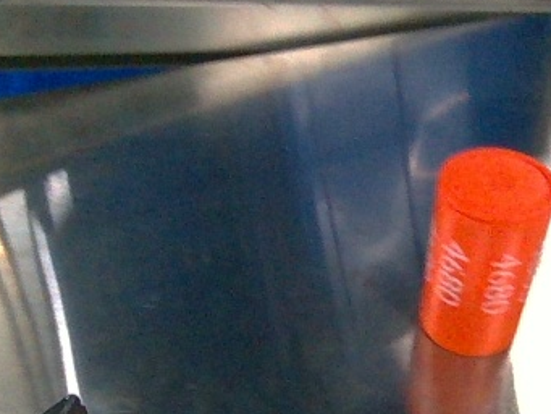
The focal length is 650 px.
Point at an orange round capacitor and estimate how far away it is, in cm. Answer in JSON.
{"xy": [496, 193], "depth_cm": 24.9}
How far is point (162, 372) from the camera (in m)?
0.295
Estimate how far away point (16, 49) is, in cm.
48.7
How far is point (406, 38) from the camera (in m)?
0.546
